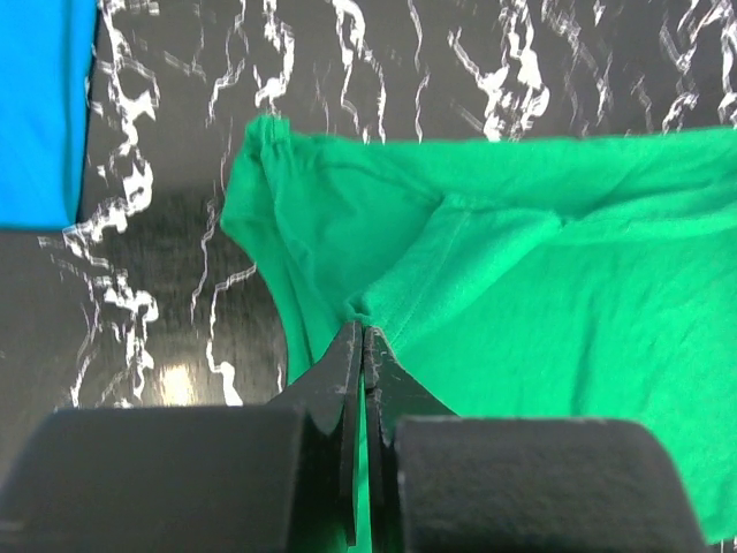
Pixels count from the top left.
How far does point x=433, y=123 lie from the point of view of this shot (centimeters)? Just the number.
31.8
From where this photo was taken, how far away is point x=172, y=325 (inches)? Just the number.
10.6
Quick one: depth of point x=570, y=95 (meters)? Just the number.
0.346
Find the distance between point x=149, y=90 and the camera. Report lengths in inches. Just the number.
10.8
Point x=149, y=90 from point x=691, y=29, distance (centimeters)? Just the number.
43.4
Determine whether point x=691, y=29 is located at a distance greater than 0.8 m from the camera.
no
